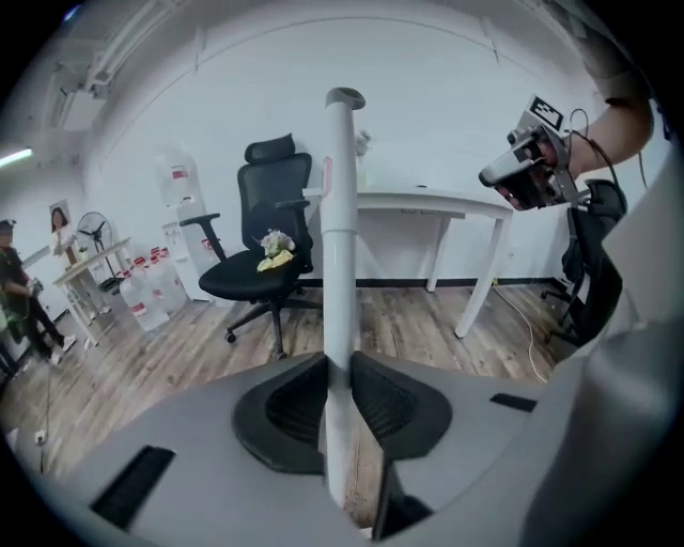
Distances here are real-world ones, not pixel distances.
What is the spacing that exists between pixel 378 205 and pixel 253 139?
107.5 cm

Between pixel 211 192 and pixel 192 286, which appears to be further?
pixel 192 286

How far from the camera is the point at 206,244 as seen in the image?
40.82 inches

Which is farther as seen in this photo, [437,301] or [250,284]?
[437,301]

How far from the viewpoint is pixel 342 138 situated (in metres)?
0.099

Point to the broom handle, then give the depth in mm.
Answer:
[340,213], 100 mm

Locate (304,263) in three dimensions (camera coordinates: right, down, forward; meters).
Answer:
(-0.187, -0.057, 0.835)

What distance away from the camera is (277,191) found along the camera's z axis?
89.6 centimetres

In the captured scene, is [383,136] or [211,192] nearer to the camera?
[383,136]

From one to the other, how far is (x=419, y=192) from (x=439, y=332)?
83.3 cm

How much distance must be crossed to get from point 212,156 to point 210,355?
144.4 cm

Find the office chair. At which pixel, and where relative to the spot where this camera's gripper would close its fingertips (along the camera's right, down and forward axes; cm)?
[261, 271], offset (-36.4, -6.4, 58.3)

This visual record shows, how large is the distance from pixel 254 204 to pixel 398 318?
3.948 feet

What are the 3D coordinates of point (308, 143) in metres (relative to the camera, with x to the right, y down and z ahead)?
(-0.204, -0.854, 0.875)

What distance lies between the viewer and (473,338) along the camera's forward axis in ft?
2.601

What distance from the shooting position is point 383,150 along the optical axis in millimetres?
870

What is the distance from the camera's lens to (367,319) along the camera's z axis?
103.5 cm

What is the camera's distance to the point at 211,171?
95.6 centimetres

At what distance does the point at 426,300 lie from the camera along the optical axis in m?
1.164
